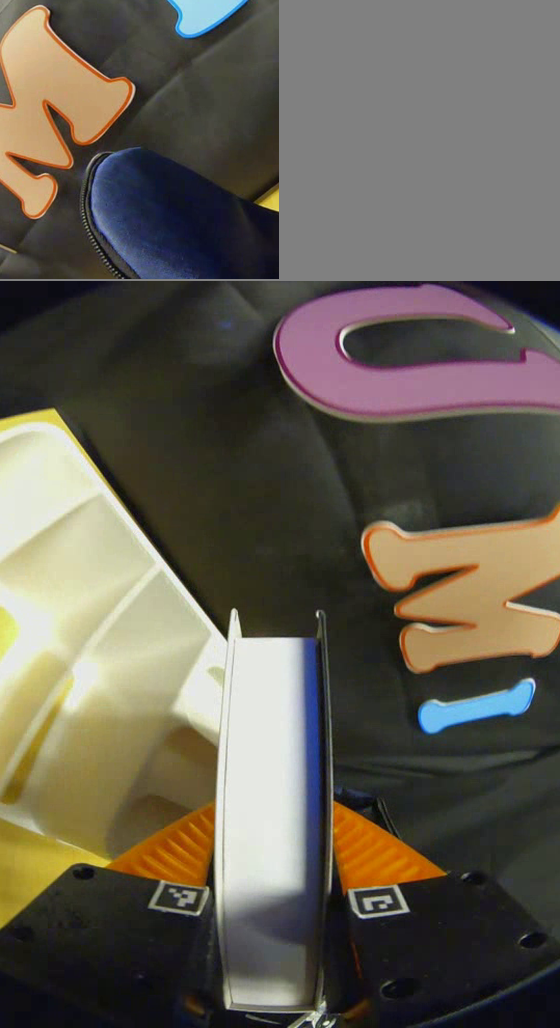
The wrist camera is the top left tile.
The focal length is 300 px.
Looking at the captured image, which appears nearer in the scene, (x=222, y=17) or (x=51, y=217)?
(x=222, y=17)

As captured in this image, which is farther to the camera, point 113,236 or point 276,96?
point 276,96

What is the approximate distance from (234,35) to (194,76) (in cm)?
11.2

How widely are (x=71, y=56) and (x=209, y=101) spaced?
28.5cm

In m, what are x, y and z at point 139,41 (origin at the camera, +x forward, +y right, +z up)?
(0.518, -0.014, 0.199)

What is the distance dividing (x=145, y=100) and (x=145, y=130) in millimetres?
63

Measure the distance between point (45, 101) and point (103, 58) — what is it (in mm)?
145

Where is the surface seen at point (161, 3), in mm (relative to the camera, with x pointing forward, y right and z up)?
(496, 14, 281)

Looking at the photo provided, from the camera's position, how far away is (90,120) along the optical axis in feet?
1.853

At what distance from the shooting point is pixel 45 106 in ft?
1.857

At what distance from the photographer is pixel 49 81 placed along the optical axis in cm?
55.4

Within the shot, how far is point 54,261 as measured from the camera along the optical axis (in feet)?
2.426

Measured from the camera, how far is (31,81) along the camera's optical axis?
0.557 metres

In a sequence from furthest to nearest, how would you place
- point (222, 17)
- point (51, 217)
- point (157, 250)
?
point (51, 217) > point (222, 17) > point (157, 250)

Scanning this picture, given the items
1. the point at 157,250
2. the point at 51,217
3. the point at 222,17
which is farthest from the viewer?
the point at 51,217

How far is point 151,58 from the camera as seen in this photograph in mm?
523

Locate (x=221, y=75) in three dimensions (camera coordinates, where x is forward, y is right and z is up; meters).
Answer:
(0.507, 0.142, 0.133)

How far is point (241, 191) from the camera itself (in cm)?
55.7

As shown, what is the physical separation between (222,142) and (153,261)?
46.8cm

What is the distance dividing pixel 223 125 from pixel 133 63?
0.216 metres

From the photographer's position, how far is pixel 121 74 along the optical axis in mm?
537

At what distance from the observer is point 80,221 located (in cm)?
65.6
